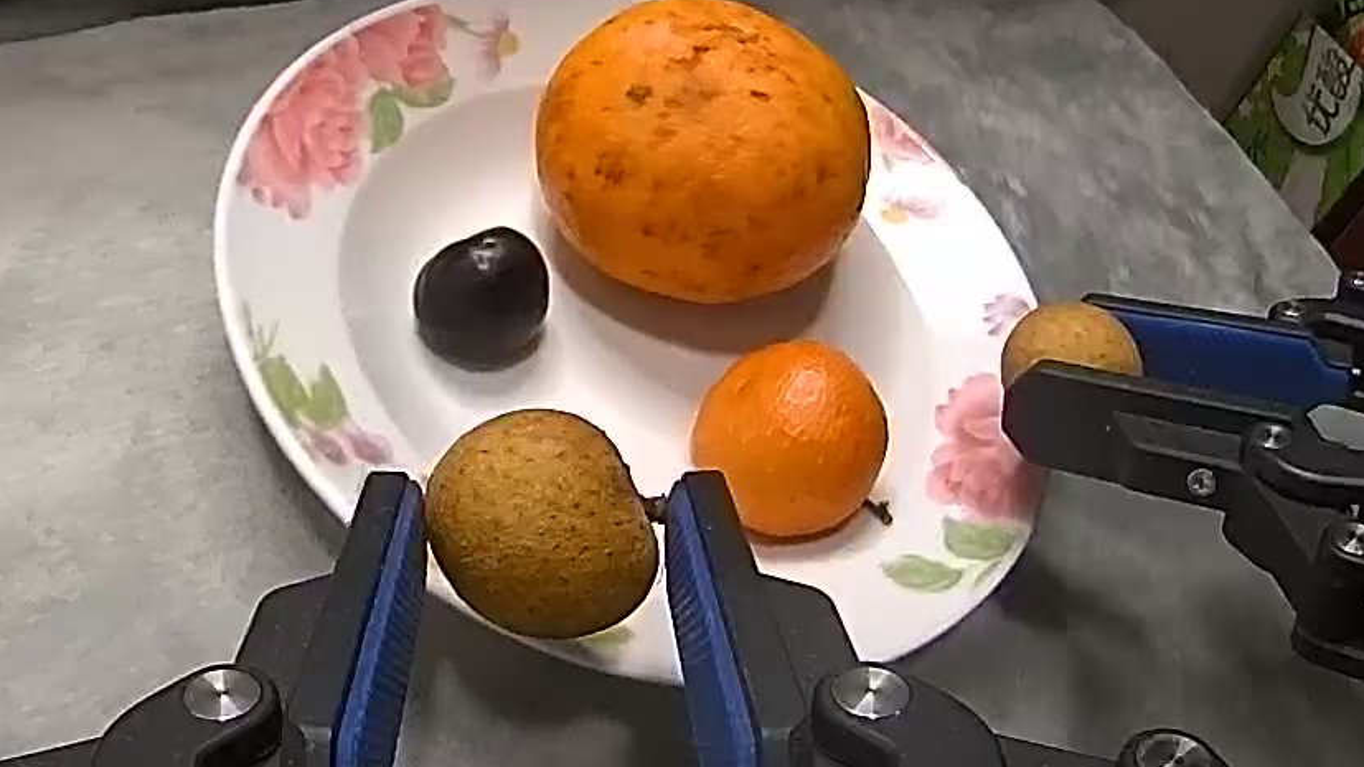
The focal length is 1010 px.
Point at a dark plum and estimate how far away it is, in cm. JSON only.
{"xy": [480, 299], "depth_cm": 19.5}
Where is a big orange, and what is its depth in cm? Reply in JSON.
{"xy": [700, 142], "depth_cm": 18.8}
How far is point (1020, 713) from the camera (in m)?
0.173
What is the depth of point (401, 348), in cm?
19.6
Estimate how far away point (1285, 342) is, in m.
0.150
